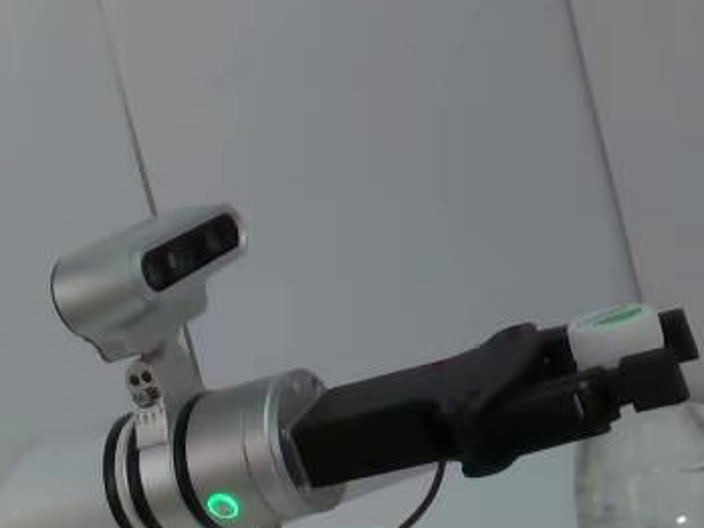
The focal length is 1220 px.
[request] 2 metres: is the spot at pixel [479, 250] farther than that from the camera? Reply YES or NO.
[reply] NO
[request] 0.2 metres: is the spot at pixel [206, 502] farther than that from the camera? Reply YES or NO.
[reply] YES
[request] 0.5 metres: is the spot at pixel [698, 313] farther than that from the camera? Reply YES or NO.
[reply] YES
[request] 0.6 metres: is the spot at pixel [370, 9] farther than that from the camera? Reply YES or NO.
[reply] YES
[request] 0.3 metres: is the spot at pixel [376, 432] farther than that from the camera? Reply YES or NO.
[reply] YES
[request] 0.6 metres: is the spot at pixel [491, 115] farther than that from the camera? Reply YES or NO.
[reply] YES
